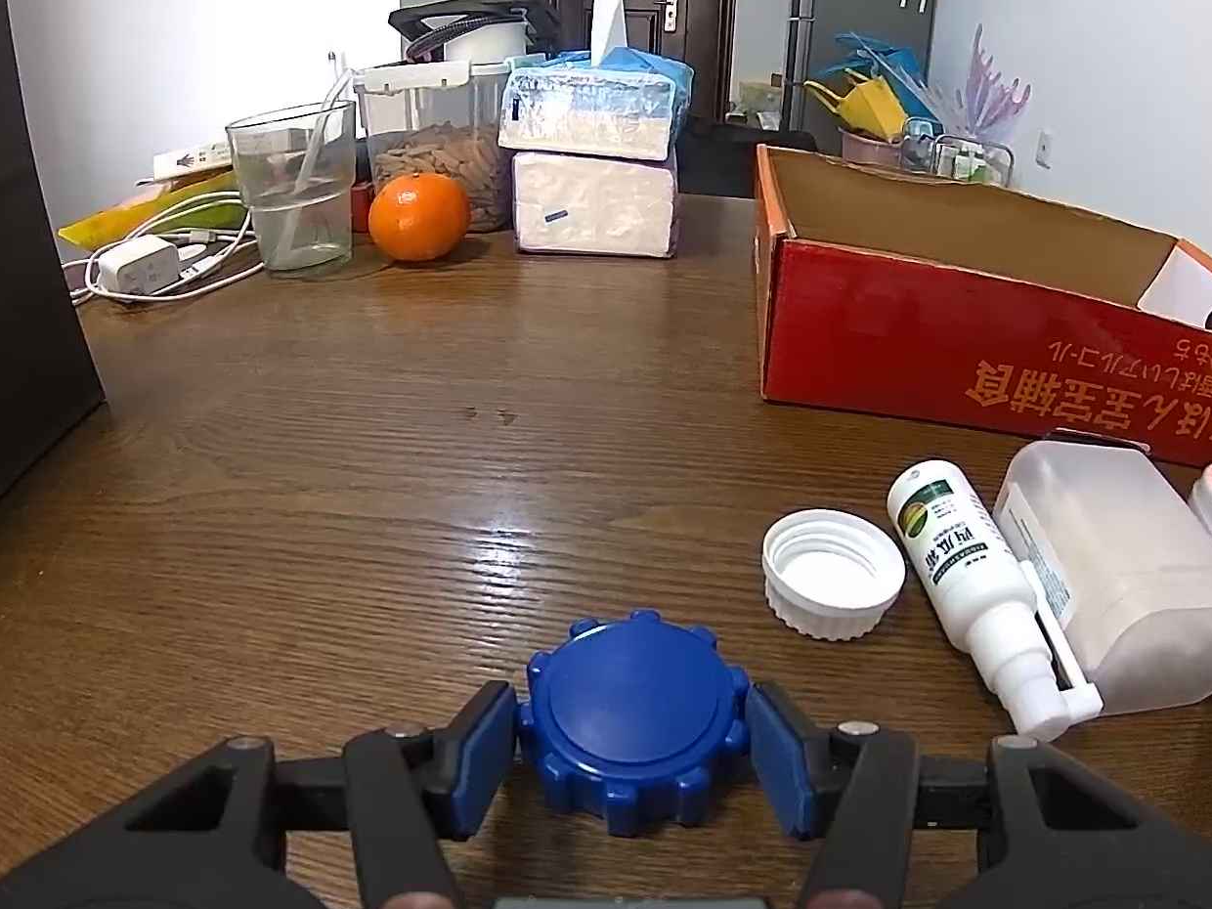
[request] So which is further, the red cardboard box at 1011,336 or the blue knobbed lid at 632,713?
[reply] the red cardboard box
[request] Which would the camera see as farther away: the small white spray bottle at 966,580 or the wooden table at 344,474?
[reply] the wooden table
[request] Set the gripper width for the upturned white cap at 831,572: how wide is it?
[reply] 0.04m
